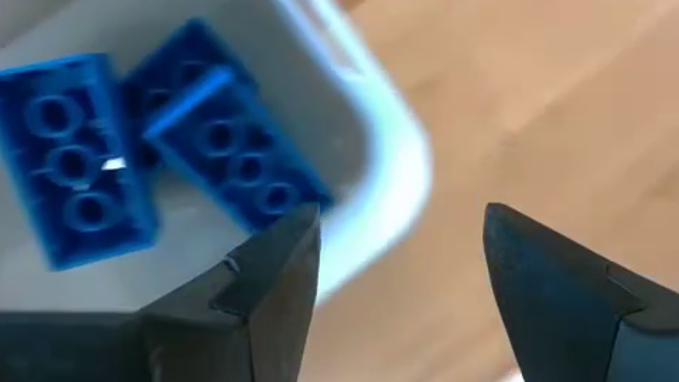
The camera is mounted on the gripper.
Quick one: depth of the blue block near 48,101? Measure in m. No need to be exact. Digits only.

0.14

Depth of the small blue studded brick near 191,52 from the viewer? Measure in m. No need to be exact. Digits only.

0.17

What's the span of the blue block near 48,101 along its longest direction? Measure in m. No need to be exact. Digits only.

0.06

